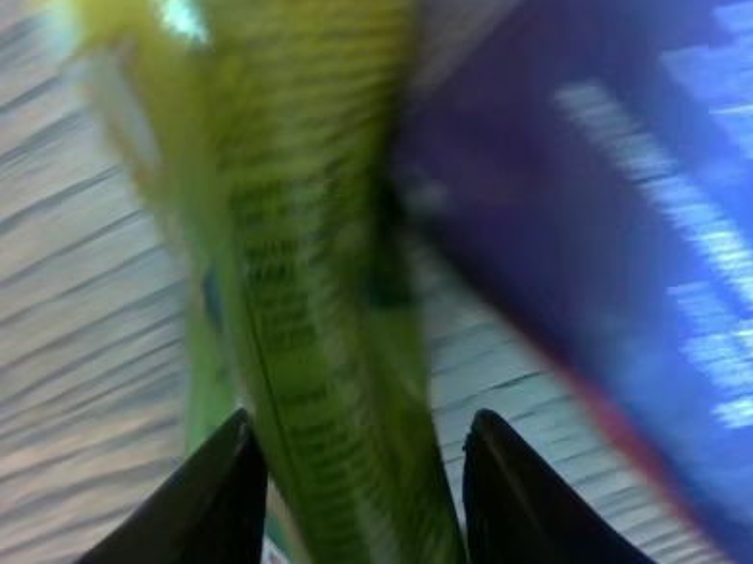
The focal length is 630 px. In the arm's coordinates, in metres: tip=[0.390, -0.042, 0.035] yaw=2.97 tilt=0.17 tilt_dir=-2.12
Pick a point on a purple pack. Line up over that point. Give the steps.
Purple pack: at (692, 158)
Going straight down, the gripper lands at: (353, 336)
Error right in the picture ~ 0.064 m
Error up in the picture ~ 0.037 m
Picture right, in the arm's axes = (cos(yaw), sin(yaw)) = (cos(2.97), sin(2.97)) = (-0.985, 0.171)
Picture up, in the arm's axes = (-sin(yaw), cos(yaw)) = (-0.171, -0.985)
Move = error right * picture right + error up * picture up = 0.064 * (-0.985, 0.171) + 0.037 * (-0.171, -0.985) = (-0.069, -0.026) m
Goal = tip + move = (0.390, -0.042) + (-0.069, -0.026) = (0.321, -0.068) m
Distance to move = sqrt((-0.069)**2 + (-0.026)**2) = 0.074 m
Lined up to begin with (within 0.02 m)? 0.074 >= 0.02, so no
